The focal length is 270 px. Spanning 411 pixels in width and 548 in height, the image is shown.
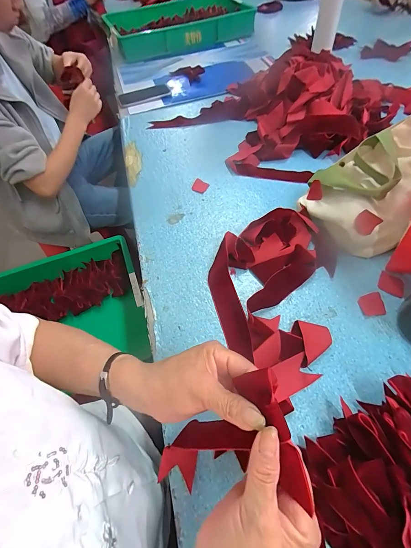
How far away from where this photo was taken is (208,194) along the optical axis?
56.7 cm

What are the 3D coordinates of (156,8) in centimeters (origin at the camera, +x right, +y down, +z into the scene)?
(-21.4, -115.5, 121.1)

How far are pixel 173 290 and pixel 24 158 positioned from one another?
0.507 meters

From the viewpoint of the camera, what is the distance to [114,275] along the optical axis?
72.8 cm

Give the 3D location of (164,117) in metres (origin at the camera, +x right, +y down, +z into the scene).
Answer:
(-0.117, -0.447, 0.784)

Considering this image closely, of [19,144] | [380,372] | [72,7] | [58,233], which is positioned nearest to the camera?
[380,372]

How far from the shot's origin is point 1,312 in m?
0.281

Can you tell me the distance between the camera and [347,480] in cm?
23.4

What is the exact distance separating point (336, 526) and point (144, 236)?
469 millimetres

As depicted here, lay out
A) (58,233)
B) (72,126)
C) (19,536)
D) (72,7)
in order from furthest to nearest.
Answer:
(72,7) > (58,233) > (72,126) > (19,536)

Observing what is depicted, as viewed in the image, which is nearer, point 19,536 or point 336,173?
point 19,536

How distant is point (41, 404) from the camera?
0.214m

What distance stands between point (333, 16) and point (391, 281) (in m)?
0.871

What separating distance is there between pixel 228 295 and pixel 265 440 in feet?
0.771

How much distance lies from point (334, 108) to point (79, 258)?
28.72 inches

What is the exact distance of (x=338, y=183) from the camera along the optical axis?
1.441ft

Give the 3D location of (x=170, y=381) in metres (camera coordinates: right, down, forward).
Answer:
(-0.029, 0.091, 0.222)

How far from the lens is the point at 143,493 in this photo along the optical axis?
285 millimetres

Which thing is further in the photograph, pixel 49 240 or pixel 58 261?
pixel 49 240

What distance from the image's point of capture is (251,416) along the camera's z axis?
0.679 feet

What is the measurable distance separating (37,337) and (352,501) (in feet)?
1.161

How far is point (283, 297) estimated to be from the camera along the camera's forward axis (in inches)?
15.87
